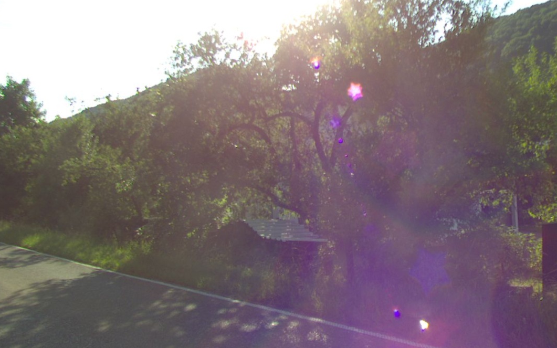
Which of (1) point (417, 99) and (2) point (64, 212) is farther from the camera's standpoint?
(2) point (64, 212)

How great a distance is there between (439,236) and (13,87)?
120ft

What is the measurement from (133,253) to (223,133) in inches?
195

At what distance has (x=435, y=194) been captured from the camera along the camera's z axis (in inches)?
263

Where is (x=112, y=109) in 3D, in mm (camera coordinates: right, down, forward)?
(-8516, -3245, 29021)

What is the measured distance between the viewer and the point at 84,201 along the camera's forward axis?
72.2ft

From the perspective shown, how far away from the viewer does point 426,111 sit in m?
7.86

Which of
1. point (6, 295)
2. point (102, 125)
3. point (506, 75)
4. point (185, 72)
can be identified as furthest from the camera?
point (102, 125)

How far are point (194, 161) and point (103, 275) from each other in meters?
3.66

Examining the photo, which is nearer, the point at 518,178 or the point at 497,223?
the point at 518,178

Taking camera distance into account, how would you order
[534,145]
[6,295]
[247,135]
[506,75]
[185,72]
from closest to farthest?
[506,75] → [534,145] → [6,295] → [185,72] → [247,135]

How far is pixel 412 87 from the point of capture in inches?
292

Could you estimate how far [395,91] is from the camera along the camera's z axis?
7681mm

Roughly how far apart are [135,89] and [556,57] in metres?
11.5

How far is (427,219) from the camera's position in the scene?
7478 mm

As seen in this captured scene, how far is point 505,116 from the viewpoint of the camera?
23.1 feet

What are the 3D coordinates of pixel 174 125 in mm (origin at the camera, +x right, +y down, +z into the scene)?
(-2413, -1109, 12961)

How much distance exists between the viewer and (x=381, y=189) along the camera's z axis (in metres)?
7.91

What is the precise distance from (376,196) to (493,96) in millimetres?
2389

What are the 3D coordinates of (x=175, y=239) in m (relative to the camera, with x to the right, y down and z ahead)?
(-2.43, 1.55, 13.14)

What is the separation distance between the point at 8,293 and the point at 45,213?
1447 centimetres

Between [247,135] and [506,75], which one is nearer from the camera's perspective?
[506,75]

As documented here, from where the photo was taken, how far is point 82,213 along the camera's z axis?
71.6 feet
